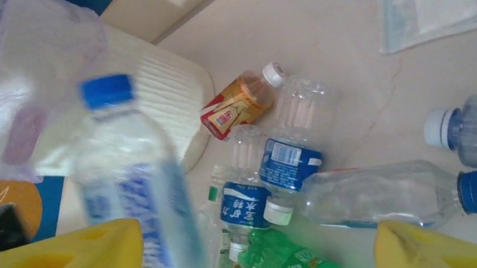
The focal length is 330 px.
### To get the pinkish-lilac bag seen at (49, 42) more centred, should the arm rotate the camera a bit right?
no

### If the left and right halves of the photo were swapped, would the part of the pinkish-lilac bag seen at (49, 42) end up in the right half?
yes

